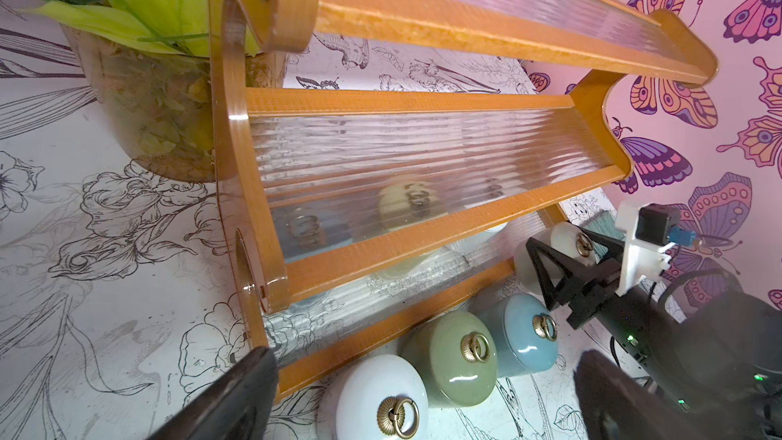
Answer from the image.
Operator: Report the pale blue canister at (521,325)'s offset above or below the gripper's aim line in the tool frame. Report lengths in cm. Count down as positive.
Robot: 17.7
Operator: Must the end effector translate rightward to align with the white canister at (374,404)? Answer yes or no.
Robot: no
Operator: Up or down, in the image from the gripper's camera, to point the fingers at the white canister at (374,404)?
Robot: down
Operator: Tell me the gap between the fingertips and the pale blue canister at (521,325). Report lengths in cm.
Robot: 26.2
